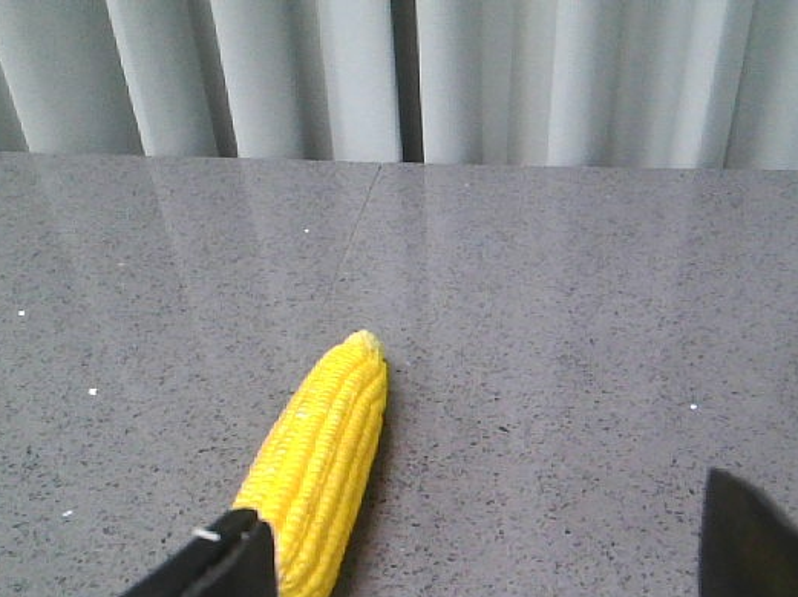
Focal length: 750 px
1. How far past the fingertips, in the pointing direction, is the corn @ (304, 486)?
About 6.7 inches.
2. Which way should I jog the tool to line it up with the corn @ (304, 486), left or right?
Looks like left.
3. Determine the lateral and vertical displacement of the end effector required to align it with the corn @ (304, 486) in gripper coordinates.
The gripper should go 2.9 inches to the left and 3.5 inches down.
